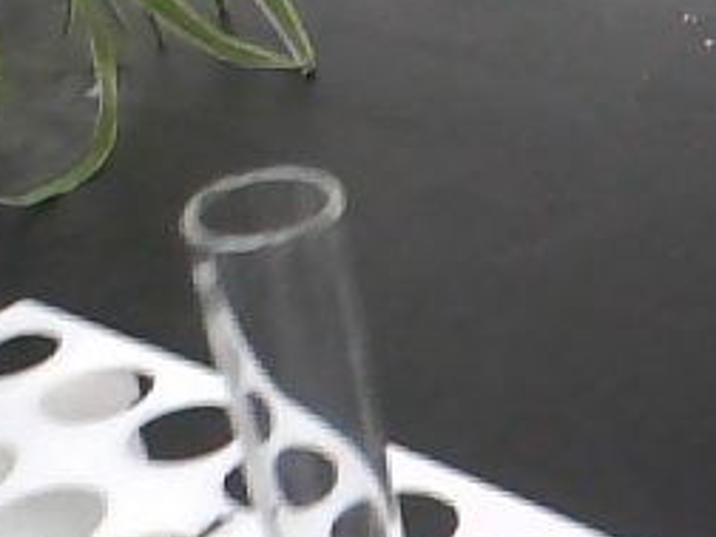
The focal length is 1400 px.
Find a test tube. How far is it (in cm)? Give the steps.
Pixel: (268, 228)
Endpoints: (248, 480), (385, 456)
Size in the image = √((385 − 248)² + (480 − 456)²) = 139 px
Physical size ≈ 1.7 cm
Distance = focal length × physical size ÷ size in the image = 1400 × 1.7 ÷ 139 = 17.1 cm
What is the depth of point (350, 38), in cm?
76.3
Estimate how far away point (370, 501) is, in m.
0.183
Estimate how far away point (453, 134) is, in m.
0.641
